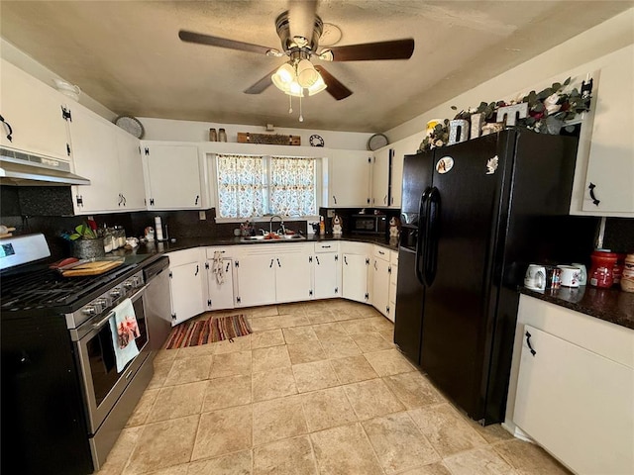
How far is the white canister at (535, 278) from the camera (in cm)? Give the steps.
Opposite edges: (535, 264), (535, 290)
True span ≈ 14.9 cm
Apparent span = 290 − 264 = 26 px
Focal length ≈ 250 px
Depth = focal length × true span ÷ apparent span = 250 × 14.9 ÷ 26 = 143.3 cm
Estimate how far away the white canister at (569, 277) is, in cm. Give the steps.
Opposite edges: (560, 276), (581, 276)
True span ≈ 12.2 cm
Apparent span = 581 − 560 = 21 px
Depth = focal length × true span ÷ apparent span = 250 × 12.2 ÷ 21 = 145.2 cm
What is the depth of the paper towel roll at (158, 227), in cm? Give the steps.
Opposite edges: (157, 216), (159, 241)
True span ≈ 31.1 cm
Apparent span = √((159 − 157)² + (241 − 216)²) = 25 px
Depth = focal length × true span ÷ apparent span = 250 × 31.1 ÷ 25 = 311.0 cm
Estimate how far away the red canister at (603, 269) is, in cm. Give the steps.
Opposite edges: (603, 249), (603, 288)
True span ≈ 22.4 cm
Apparent span = 288 − 249 = 39 px
Depth = focal length × true span ÷ apparent span = 250 × 22.4 ÷ 39 = 143.6 cm
